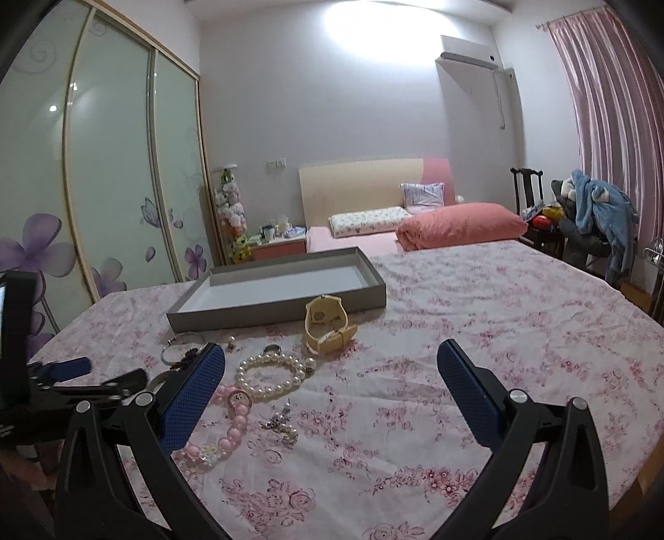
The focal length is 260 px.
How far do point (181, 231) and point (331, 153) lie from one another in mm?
1446

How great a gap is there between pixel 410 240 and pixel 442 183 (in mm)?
1132

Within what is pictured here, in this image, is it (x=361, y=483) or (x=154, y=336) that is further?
(x=154, y=336)

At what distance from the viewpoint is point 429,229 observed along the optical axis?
1.196 meters

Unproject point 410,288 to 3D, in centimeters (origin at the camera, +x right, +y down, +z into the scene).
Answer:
(12.2, 2.9, 38.3)

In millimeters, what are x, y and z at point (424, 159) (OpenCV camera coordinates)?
(880, -1049, 2166)

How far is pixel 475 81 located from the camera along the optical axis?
1.932 meters

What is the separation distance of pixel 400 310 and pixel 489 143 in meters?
2.857

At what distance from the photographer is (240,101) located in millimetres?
1930

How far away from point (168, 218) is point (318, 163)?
4.506ft

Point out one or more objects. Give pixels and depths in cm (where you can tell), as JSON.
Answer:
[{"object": "pink pillow", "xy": [460, 222], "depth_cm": 118.4}, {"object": "pearl bracelet", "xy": [272, 376]}, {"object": "empty grey tray", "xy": [257, 308], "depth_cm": 32.6}]

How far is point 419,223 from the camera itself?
1.261m

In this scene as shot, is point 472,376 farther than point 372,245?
No

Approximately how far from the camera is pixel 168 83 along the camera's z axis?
128.1 centimetres

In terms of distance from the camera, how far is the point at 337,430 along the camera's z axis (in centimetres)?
17.1

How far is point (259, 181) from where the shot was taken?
7.214ft

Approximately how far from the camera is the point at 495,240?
45.95 inches

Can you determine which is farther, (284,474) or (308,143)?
(308,143)
